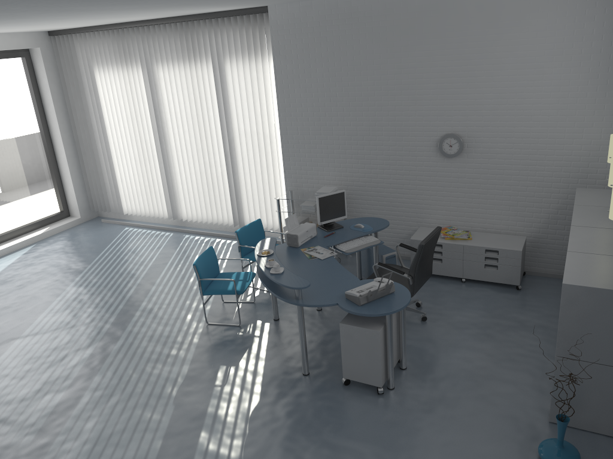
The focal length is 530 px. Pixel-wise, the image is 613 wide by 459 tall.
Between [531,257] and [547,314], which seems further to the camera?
[531,257]

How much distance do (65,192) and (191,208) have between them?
103 inches

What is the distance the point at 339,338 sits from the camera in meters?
5.23

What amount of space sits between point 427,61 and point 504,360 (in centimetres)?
330

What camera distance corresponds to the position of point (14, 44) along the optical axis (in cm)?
803

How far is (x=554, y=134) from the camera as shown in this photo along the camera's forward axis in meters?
5.58

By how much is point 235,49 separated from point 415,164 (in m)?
2.84

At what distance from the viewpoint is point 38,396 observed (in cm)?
473

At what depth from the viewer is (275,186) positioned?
7.49 metres

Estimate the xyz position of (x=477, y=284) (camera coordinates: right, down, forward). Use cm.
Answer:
(195, 63, 606)

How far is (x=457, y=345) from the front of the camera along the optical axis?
4956 millimetres

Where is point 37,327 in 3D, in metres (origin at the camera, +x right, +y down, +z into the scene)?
(-3.01, 1.10, 5.94)

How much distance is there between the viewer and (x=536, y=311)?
17.8ft

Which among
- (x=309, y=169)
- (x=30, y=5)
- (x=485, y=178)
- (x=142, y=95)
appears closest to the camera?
(x=30, y=5)

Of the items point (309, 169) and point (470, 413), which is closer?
point (470, 413)

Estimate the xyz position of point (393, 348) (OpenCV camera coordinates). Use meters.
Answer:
(0.74, 1.02, 4.53)

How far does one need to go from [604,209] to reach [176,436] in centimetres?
415

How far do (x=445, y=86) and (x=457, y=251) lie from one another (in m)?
1.86

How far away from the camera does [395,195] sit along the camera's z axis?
6646mm

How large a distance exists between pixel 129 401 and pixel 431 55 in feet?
15.3

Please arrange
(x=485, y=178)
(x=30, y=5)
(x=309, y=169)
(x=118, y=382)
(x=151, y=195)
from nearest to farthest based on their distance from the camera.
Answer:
(x=30, y=5)
(x=118, y=382)
(x=485, y=178)
(x=309, y=169)
(x=151, y=195)

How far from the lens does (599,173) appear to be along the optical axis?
18.1 ft

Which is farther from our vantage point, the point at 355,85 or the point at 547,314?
the point at 355,85
